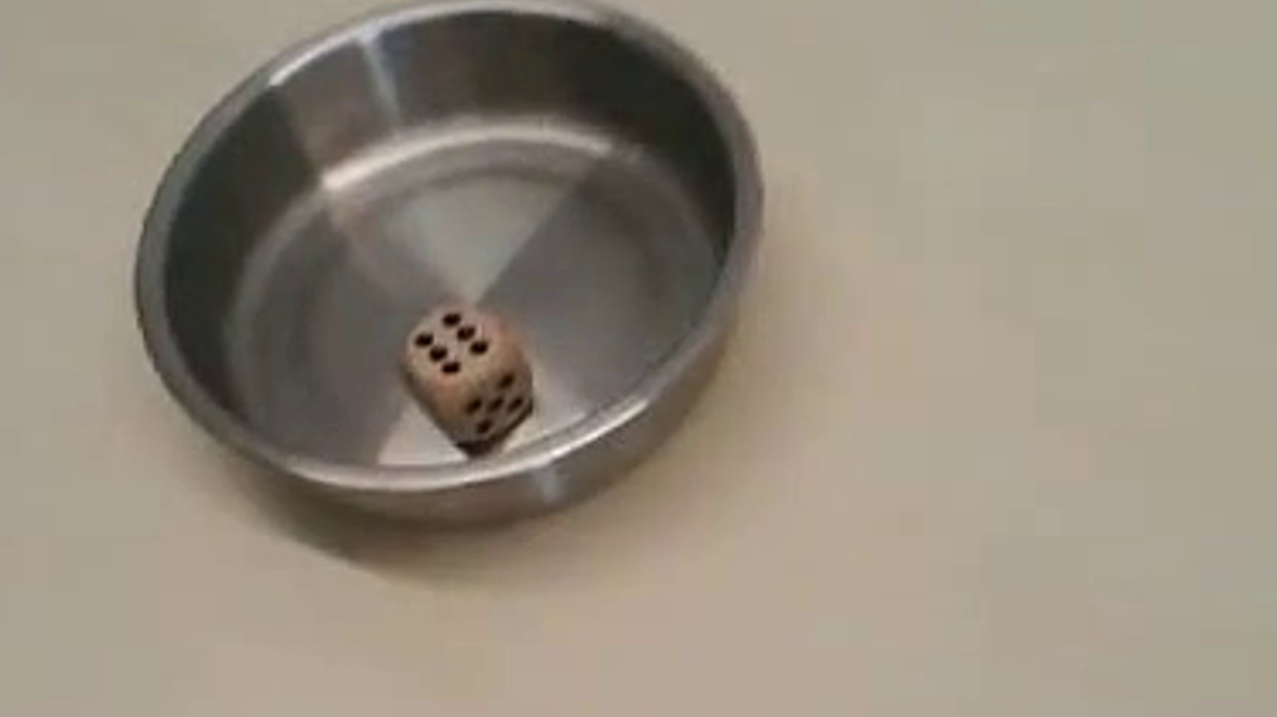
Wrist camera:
What's the minimum gripper opening that fits around the die? Report lengths in mm.
39
If I'm looking through this camera, how far away is the die? Report lengths in mm.
460
